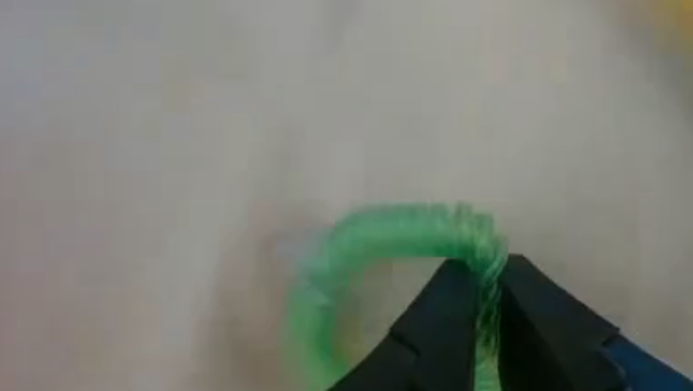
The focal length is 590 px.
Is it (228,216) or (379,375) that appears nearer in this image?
(379,375)

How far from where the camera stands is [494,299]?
9.3 cm

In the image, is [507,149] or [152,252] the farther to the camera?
[152,252]

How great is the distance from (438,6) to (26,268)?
4.69 inches

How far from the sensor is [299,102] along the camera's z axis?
13.7 centimetres

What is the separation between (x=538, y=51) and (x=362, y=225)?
5.4 centimetres

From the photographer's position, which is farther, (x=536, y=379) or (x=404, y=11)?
(x=404, y=11)

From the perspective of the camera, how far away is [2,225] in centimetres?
15.9

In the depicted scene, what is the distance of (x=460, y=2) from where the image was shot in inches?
5.01

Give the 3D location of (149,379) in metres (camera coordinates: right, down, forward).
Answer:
(-0.045, 0.043, 0.145)

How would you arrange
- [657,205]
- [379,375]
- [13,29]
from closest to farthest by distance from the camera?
[379,375] → [657,205] → [13,29]

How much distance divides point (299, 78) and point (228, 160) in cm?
2.5

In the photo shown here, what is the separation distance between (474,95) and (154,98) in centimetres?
7.7

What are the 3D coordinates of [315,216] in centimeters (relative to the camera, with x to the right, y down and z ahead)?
(-0.6, 0.5, 13.5)

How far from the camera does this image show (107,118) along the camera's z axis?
0.152 metres

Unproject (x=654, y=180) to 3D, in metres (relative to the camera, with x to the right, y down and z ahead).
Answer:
(0.064, -0.003, 0.114)

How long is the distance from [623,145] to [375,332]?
0.219 feet

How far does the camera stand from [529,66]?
0.122 metres

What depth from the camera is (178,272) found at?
14.4cm

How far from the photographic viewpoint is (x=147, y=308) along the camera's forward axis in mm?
146

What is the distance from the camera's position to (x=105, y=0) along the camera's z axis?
154 millimetres

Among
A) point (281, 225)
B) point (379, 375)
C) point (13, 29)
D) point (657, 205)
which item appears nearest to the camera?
point (379, 375)

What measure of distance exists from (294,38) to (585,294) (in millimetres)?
87
